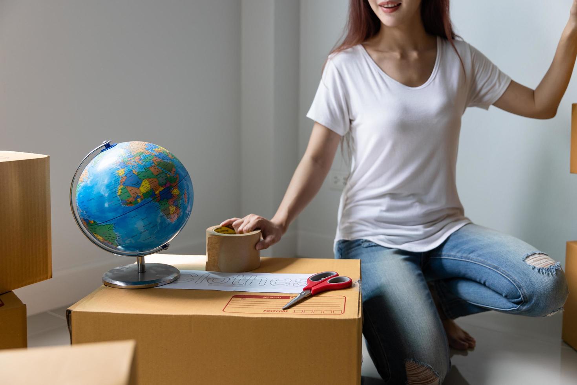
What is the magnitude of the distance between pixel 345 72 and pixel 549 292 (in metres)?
0.78

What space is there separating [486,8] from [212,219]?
4.67 feet

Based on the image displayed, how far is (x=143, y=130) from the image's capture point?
2.20m

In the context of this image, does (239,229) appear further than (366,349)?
No

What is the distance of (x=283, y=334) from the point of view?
2.95 feet

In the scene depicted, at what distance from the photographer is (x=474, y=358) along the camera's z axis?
161 centimetres

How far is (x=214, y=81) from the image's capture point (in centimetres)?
248

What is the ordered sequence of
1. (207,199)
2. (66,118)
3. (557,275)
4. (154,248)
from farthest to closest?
(207,199), (66,118), (557,275), (154,248)

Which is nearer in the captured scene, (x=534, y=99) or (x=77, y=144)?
(x=534, y=99)

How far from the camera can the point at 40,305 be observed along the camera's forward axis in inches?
75.2

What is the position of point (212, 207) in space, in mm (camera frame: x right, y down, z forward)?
(-345, 67, 2529)

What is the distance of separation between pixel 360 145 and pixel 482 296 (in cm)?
52

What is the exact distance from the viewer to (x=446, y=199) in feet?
5.08

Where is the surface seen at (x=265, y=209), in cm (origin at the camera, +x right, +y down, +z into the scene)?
(-11, 8, 262)

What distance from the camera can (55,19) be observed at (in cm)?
187

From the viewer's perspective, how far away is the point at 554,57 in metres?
1.58

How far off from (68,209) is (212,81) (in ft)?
2.82

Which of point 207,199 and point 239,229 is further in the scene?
point 207,199

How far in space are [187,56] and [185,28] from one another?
0.38ft

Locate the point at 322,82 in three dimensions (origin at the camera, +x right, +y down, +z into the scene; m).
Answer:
(0.10, -0.31, 1.60)

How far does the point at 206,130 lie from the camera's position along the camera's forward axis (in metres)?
2.47

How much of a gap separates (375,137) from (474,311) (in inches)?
22.2

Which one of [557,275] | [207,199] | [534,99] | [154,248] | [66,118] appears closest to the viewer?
[154,248]
